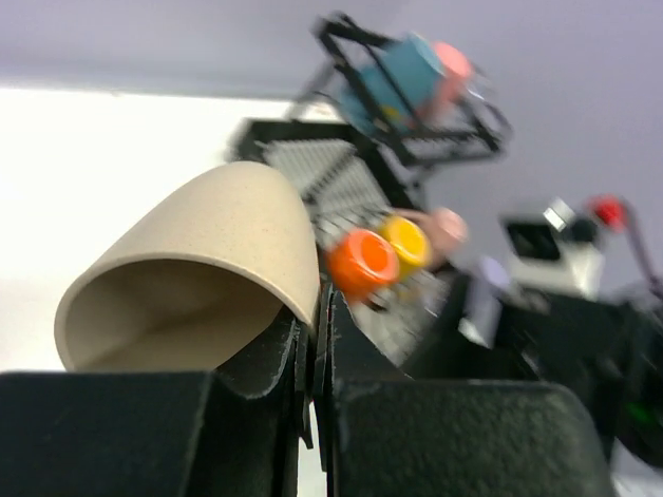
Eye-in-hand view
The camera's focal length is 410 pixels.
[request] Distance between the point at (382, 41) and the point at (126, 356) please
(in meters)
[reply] 0.494
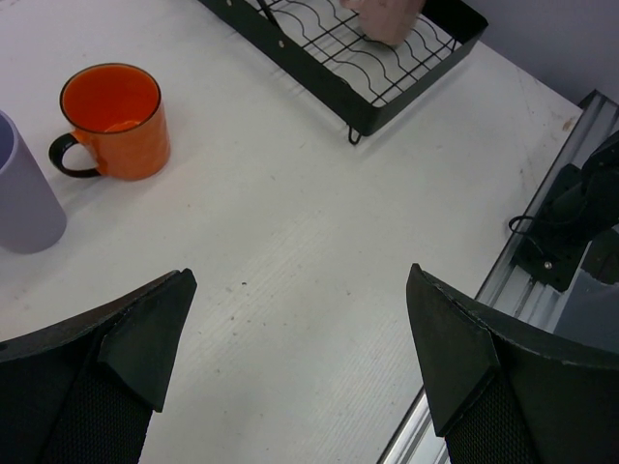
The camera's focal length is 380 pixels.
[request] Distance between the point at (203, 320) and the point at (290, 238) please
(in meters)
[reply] 0.125
